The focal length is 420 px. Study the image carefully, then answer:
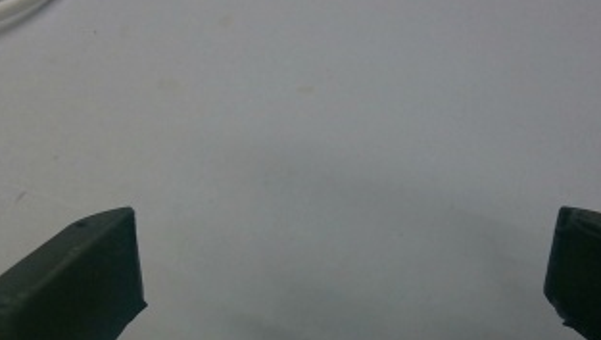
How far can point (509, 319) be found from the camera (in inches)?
4.62

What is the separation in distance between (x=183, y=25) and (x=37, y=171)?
91 mm

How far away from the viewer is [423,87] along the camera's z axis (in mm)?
166

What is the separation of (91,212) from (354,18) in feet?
0.45

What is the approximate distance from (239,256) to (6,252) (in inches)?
3.23

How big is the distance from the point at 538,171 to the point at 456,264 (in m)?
0.05

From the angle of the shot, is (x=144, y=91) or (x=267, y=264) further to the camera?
(x=144, y=91)

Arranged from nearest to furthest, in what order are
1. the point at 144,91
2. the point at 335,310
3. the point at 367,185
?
the point at 335,310 → the point at 367,185 → the point at 144,91

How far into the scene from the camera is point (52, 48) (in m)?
0.20

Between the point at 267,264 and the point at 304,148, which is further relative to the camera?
the point at 304,148

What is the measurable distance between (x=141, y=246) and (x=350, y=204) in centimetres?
7.2

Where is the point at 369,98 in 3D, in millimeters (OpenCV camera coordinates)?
(27, -28, 165)

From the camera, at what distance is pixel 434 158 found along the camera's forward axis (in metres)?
0.15

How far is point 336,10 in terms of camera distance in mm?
195

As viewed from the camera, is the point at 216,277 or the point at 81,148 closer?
the point at 216,277

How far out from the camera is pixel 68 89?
0.18 m

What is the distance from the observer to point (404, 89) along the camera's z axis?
167mm

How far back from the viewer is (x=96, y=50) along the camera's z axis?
7.65 inches

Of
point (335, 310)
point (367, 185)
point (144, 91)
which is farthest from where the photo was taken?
point (144, 91)

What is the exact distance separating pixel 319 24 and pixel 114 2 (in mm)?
105

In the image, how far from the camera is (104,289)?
0.07 meters

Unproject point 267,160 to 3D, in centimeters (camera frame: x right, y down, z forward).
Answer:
(-1.2, -0.3, 15.4)

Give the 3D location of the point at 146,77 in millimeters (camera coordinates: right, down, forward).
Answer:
(-66, -39, 182)
